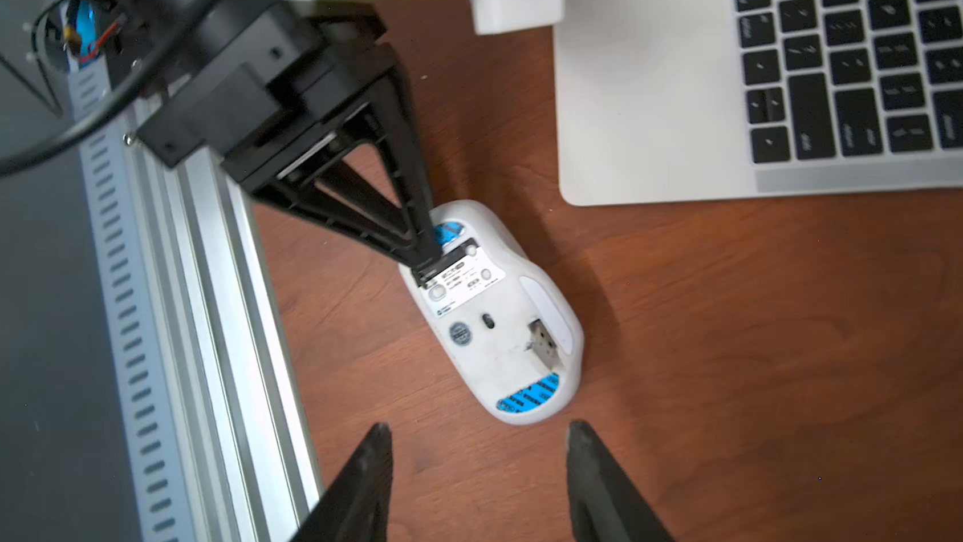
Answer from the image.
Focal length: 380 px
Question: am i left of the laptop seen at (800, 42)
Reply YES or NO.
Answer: YES

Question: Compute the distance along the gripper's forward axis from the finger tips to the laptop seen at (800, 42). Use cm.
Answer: Something like 15.0 cm.

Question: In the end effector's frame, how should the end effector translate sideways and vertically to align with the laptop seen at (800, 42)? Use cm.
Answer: You'd move 15.8 cm to the right and 8.0 cm up.

